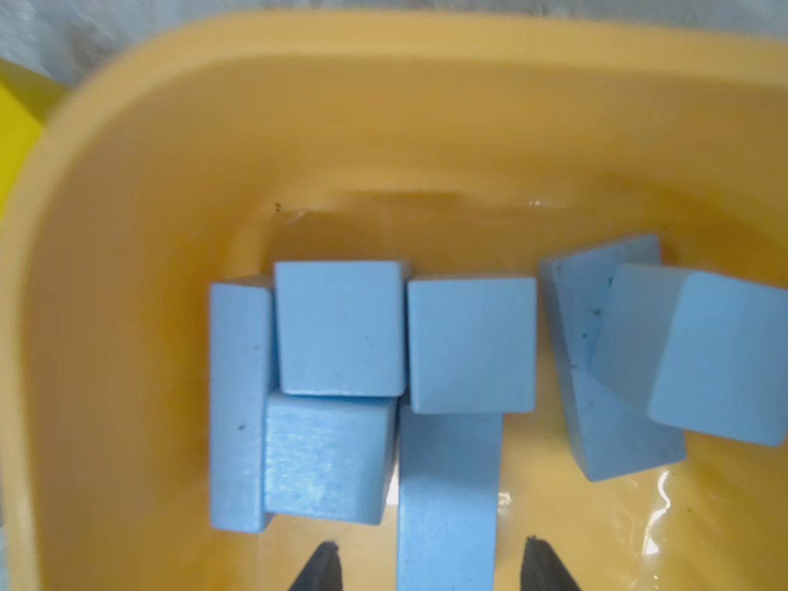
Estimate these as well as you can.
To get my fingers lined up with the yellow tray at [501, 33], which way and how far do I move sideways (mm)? Right 9 mm.
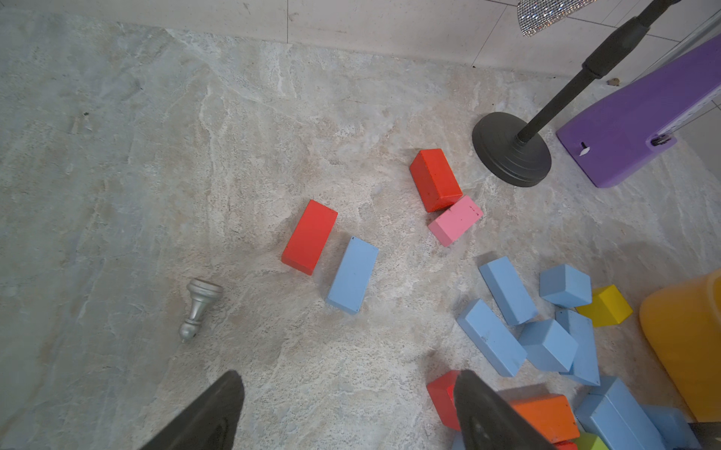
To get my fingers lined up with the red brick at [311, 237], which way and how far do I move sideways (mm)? Left 34 mm.
